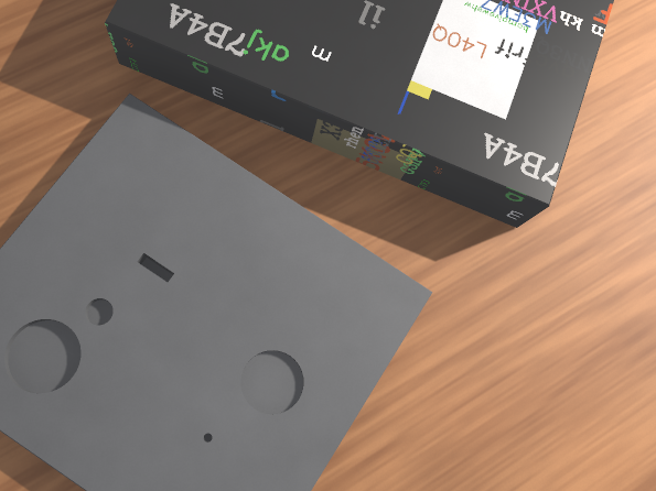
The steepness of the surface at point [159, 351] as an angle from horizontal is 0 degrees.
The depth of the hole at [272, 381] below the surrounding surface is 0.003 m.
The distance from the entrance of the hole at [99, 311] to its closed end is 0.005 m.
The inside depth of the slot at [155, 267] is 0.010 m.
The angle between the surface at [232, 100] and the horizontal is 90 degrees.
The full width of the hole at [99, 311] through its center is 0.014 m.
